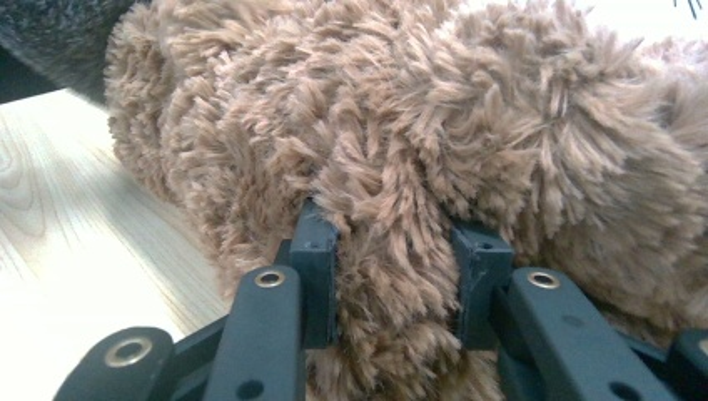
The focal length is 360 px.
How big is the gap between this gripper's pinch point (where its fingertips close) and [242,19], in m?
0.085

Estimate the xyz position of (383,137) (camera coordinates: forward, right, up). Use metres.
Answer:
(0.085, 0.007, 0.015)

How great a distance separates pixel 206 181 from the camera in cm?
12.0

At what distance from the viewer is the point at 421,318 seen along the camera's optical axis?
3.18 inches

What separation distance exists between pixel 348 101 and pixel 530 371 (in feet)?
0.219

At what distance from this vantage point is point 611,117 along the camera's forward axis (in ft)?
0.240

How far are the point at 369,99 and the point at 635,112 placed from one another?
55mm

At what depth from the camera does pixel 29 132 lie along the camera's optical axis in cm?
34.2

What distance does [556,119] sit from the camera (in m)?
0.077

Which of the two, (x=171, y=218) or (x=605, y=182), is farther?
(x=171, y=218)

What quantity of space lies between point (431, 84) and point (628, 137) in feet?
0.134

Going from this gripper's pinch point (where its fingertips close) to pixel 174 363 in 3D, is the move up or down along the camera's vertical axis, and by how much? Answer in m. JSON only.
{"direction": "down", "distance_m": 0.020}

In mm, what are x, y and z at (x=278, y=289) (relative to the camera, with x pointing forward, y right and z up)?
(67, -14, -17)

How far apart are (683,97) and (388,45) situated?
0.203 feet

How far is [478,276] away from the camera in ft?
0.248

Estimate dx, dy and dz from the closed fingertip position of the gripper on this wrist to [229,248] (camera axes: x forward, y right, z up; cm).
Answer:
(0.0, -4.7, -0.8)

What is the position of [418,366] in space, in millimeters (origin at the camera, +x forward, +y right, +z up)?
(81, 15, -37)

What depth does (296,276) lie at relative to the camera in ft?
0.232

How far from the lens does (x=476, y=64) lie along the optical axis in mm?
78

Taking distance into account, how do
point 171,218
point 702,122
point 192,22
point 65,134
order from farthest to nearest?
point 65,134 > point 171,218 > point 192,22 > point 702,122

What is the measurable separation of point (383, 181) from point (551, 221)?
0.038 meters

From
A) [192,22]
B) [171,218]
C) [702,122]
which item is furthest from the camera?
[171,218]

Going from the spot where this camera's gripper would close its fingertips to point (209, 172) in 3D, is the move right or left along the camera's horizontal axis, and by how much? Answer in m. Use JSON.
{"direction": "left", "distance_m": 0.056}

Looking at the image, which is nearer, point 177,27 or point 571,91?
point 571,91

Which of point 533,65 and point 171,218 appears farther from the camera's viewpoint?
point 171,218

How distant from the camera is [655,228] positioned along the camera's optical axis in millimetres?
75
